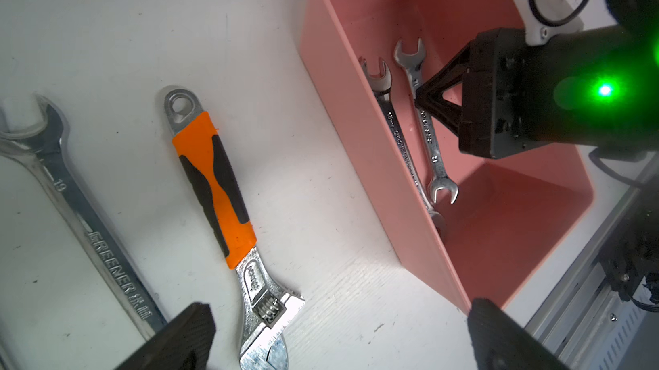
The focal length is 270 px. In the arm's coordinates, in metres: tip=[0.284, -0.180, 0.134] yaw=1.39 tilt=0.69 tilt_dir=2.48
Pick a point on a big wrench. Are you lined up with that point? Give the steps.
Big wrench: at (31, 147)
Going straight down, the gripper lands at: (286, 251)
Gap right in the picture ≈ -0.152 m
Gap up in the picture ≈ 0.067 m
Picture right, in the arm's axes = (cos(yaw), sin(yaw)) = (cos(1.39), sin(1.39)) = (0.180, 0.984)
Picture up, in the arm's axes = (-sin(yaw), cos(yaw)) = (-0.984, 0.180)
Move = gap right · picture right + gap up · picture up = -0.152 · (0.180, 0.984) + 0.067 · (-0.984, 0.180) = (-0.093, -0.138) m
New position = tip + move = (0.284, -0.180) + (-0.093, -0.138) = (0.191, -0.318) m
Distance to move = √((-0.093)² + (-0.138)²) = 0.166 m
Lined up (within 0.02 m)? 0.166 ≥ 0.02, so no
